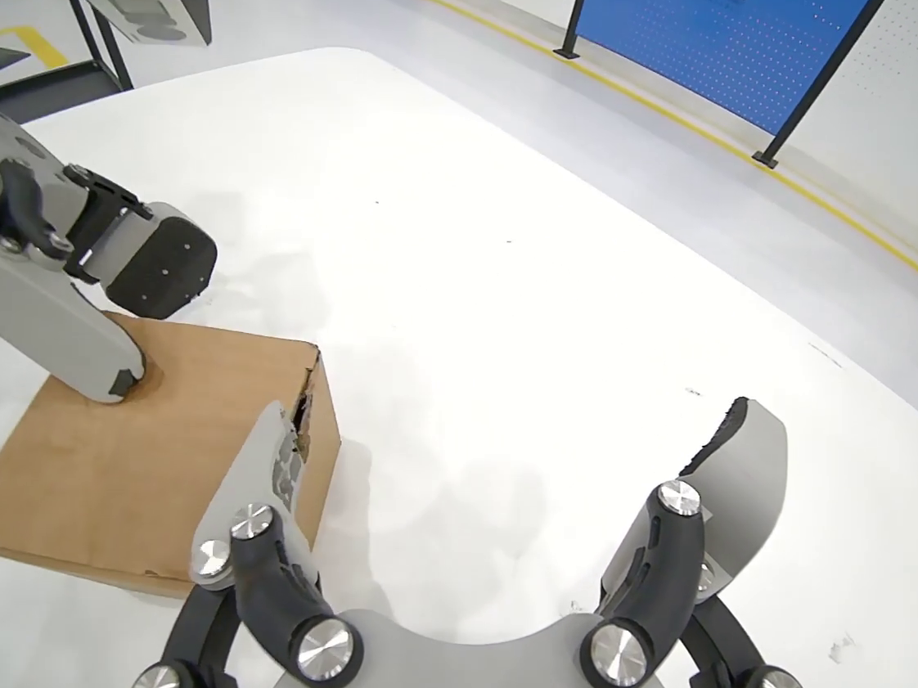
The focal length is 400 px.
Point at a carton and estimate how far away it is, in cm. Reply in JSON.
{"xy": [150, 453], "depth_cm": 12.0}
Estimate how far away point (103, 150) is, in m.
0.304
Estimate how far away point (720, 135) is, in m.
2.064
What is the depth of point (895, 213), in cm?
172.0
